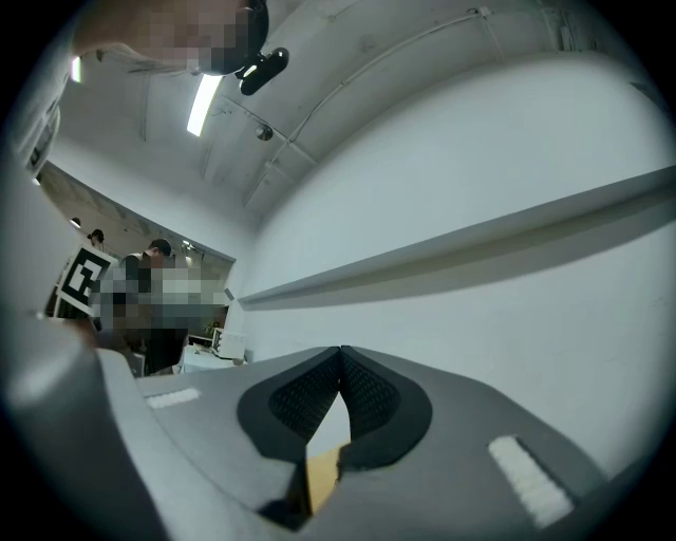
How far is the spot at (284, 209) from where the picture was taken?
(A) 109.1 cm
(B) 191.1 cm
B
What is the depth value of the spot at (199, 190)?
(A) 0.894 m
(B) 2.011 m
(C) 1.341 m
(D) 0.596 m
B
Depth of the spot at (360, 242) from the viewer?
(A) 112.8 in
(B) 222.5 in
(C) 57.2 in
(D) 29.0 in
D
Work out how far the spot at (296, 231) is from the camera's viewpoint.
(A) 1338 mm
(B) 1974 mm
A
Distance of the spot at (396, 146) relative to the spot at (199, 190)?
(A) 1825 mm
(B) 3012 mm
B
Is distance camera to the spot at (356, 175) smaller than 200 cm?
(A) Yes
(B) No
A
